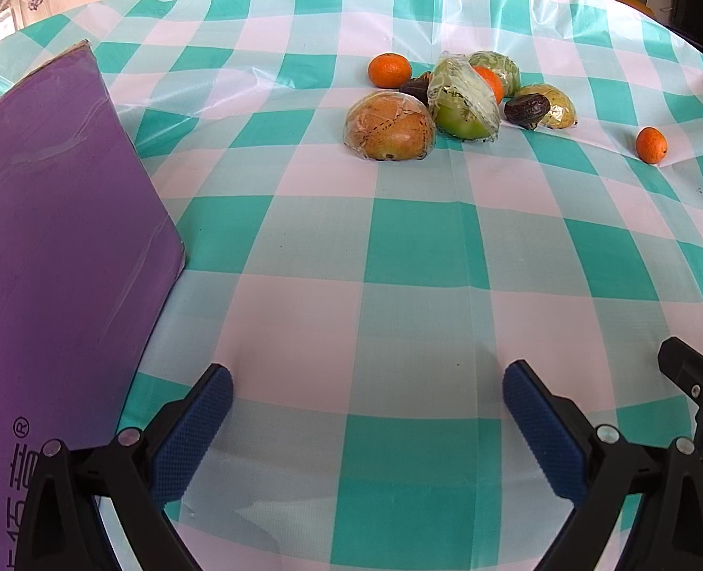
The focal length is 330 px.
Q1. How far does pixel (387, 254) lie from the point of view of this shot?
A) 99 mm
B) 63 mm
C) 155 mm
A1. C)

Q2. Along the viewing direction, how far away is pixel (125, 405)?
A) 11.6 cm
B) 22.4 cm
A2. A)

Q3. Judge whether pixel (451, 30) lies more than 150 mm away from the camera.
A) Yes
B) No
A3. A)

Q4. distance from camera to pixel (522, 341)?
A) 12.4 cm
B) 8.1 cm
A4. A)

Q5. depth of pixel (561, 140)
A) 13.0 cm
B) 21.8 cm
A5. B)

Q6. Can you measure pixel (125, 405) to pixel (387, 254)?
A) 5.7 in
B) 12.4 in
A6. A)

